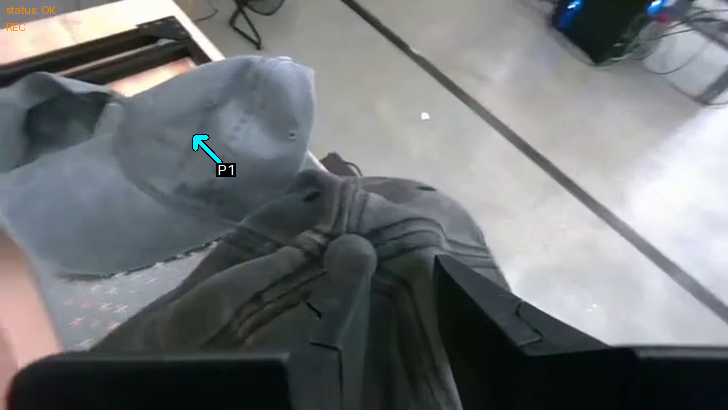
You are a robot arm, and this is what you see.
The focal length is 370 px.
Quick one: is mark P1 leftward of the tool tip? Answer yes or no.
Yes.

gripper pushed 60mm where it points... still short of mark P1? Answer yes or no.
Yes.

